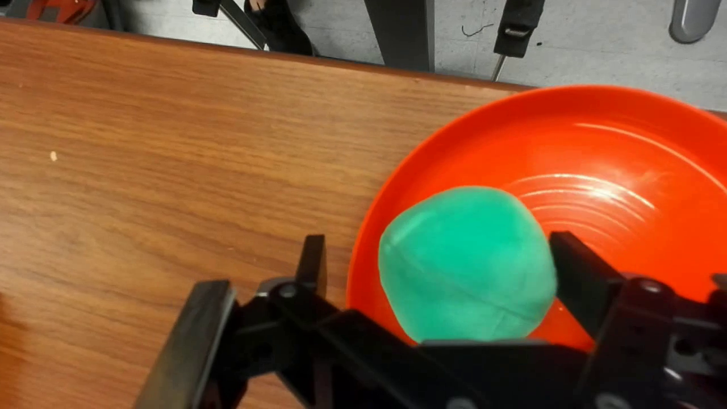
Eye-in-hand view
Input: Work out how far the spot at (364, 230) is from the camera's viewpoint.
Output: Depth: 18.6 cm.
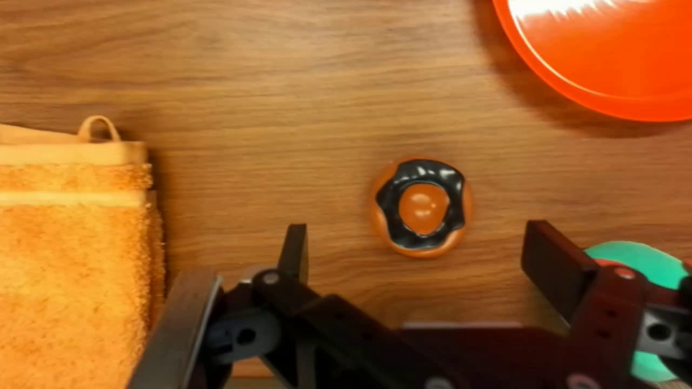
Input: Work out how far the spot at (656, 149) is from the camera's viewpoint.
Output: Depth: 23.2 cm.
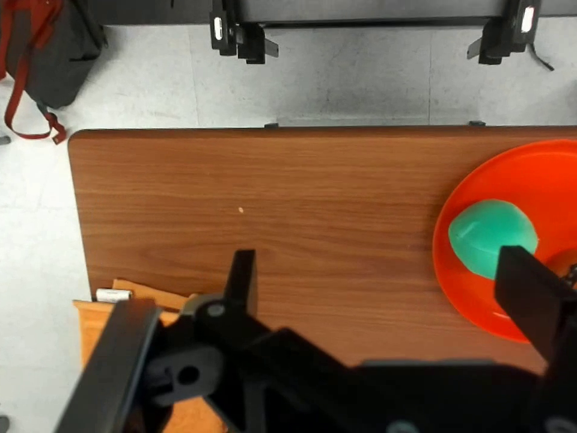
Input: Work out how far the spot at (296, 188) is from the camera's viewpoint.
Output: Depth: 42.6 cm.
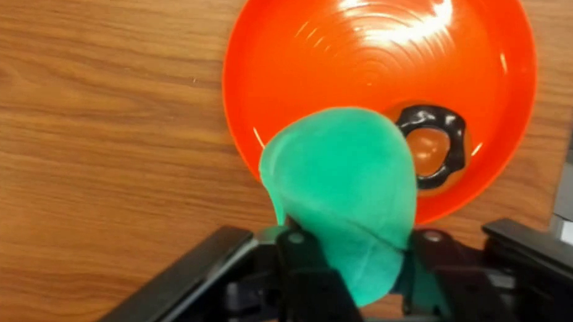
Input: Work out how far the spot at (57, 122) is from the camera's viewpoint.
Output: Depth: 31.0 cm.
